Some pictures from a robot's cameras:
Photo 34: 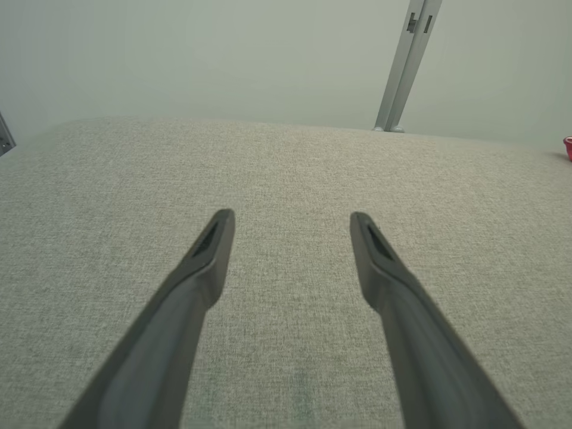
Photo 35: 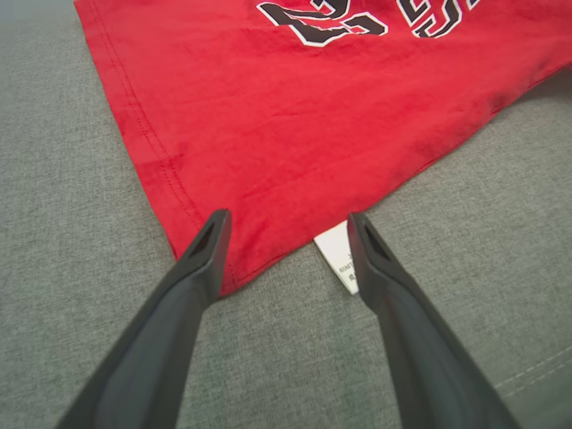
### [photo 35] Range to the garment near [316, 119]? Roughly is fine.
18 cm

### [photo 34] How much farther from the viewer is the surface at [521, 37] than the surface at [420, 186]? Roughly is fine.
31 cm

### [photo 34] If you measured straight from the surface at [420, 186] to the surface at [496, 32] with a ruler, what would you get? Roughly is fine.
57 cm

